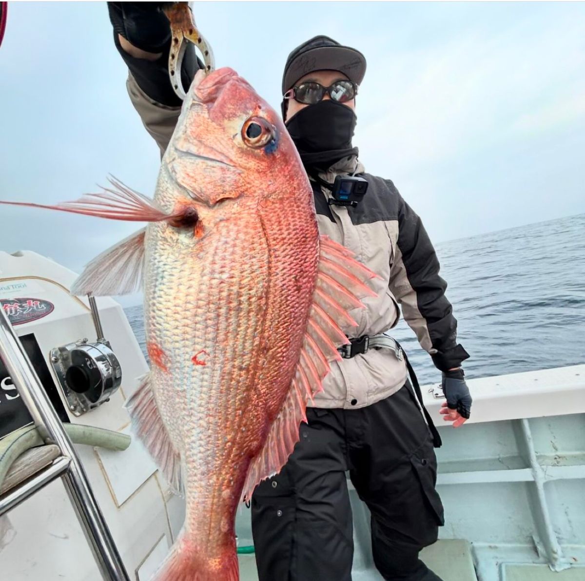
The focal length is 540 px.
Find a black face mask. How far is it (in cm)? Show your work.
Location: (323, 133)
Endpoints: (298, 150), (353, 111)
Size in the image = √((353 - 298)² + (150 - 111)²) = 67 px
Actual size ≈ 13.5 cm
Distance = focal length × actual size / size in the image = 540 × 13.5 / 67 = 108.8 cm
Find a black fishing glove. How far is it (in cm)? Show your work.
Location: (457, 392)
Endpoints: (449, 371), (465, 418)
Size in the image = √((465 - 449)² + (418 - 371)²) = 50 px
Actual size ≈ 11.0 cm
Distance = focal length × actual size / size in the image = 540 × 11.0 / 50 = 118.8 cm
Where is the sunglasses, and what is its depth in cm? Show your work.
Location: (320, 90)
Endpoints: (282, 96), (357, 89)
Size in the image = √((357 - 282)² + (96 - 89)²) = 75 px
Actual size ≈ 15.1 cm
Distance = focal length × actual size / size in the image = 540 × 15.1 / 75 = 108.7 cm
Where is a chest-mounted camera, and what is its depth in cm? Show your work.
Location: (348, 190)
Endpoints: (328, 199), (366, 182)
Size in the image = √((366 - 328)² + (199 - 182)²) = 42 px
Actual size ≈ 8.1 cm
Distance = focal length × actual size / size in the image = 540 × 8.1 / 42 = 104.1 cm
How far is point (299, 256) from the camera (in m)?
0.705
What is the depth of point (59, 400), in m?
0.948
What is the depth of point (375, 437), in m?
0.999
